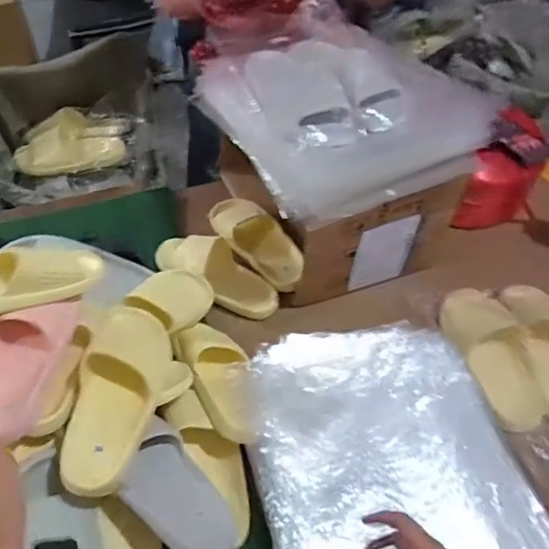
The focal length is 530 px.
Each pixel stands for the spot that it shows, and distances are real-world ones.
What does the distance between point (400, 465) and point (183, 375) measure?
0.31m

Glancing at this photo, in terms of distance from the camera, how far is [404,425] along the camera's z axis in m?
0.74

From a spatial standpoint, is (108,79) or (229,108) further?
(108,79)

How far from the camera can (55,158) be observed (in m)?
1.15

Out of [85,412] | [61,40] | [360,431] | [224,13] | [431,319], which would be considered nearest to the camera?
[85,412]

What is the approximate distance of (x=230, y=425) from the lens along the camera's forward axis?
0.72 m

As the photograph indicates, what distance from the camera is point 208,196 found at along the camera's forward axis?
111.3cm

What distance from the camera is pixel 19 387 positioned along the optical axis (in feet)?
2.16

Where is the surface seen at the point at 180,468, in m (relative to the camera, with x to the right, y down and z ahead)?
(-0.122, 0.246, 0.659)

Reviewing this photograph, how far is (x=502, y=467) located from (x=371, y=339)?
0.822 feet

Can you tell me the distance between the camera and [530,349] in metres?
0.85

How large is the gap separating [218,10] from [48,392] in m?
0.86

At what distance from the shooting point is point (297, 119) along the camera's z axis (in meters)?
0.77

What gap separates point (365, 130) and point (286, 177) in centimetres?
13.6

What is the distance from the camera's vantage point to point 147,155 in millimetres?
1202

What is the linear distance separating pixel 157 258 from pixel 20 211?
0.34 meters

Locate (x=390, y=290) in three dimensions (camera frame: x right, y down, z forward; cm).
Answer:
(19.5, 2.9, 94.6)

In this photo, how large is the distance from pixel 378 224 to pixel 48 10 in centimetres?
186.2

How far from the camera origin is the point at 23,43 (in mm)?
1770

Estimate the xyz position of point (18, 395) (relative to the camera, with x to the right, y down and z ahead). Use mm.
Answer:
(-337, 159, 658)

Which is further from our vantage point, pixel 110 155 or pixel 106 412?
pixel 110 155

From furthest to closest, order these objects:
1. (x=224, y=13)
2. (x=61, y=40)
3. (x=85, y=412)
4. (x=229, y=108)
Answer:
1. (x=61, y=40)
2. (x=224, y=13)
3. (x=229, y=108)
4. (x=85, y=412)
